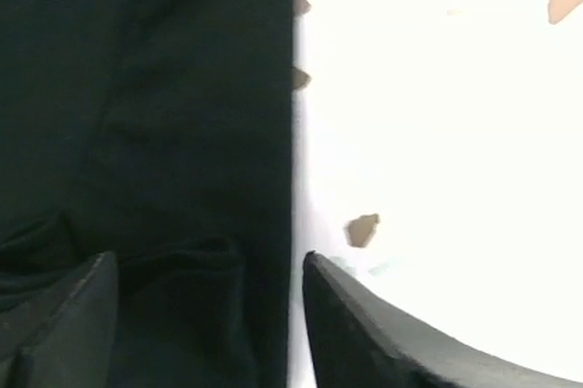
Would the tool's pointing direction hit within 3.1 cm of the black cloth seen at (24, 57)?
no
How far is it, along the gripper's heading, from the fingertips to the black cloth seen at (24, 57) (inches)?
2 in more.
